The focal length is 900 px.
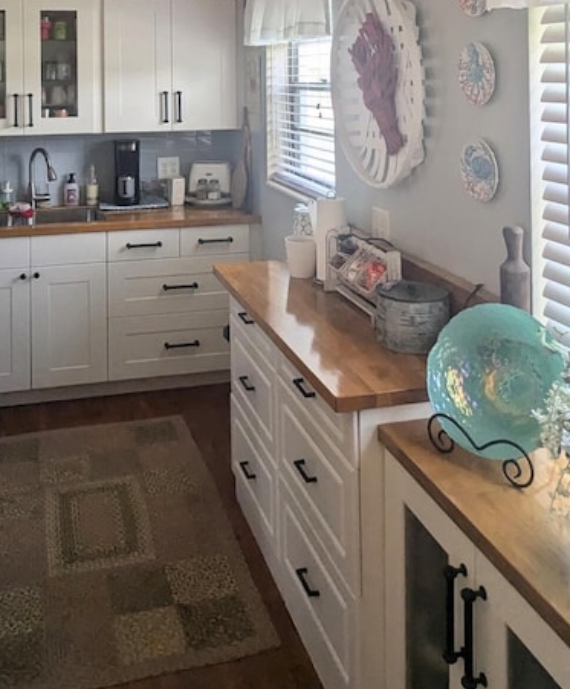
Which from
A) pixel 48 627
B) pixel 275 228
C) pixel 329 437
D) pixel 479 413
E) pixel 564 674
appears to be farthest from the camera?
pixel 275 228

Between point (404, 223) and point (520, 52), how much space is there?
0.91 metres

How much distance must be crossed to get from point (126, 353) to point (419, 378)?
117 inches

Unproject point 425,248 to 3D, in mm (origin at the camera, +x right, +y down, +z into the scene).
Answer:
(448, -307, 2842)

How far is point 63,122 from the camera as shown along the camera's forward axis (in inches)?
192

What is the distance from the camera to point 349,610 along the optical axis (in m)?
2.28

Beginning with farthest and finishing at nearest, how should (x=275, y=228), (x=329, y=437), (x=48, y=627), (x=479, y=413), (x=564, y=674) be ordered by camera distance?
(x=275, y=228) → (x=48, y=627) → (x=329, y=437) → (x=479, y=413) → (x=564, y=674)

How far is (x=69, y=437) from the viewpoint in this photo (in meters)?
4.42

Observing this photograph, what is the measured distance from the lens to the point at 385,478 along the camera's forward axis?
2138mm

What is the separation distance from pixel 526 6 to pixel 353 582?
4.62 ft

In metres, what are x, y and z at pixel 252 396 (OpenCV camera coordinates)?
(-0.11, 0.18, 3.17)

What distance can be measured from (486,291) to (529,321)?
0.52 metres

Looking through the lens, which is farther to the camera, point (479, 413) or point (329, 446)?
point (329, 446)

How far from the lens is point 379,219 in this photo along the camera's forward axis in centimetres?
319

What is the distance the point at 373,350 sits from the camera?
2.47 metres

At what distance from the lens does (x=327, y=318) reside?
2.81 metres

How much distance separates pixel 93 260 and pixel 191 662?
255 cm

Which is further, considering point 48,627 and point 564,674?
point 48,627

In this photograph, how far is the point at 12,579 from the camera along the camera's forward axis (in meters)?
3.18

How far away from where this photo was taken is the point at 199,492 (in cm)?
378

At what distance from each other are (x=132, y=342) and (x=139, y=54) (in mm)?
1595

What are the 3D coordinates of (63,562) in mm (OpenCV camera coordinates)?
(-778, 763, 3279)

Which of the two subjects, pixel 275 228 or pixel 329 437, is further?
pixel 275 228
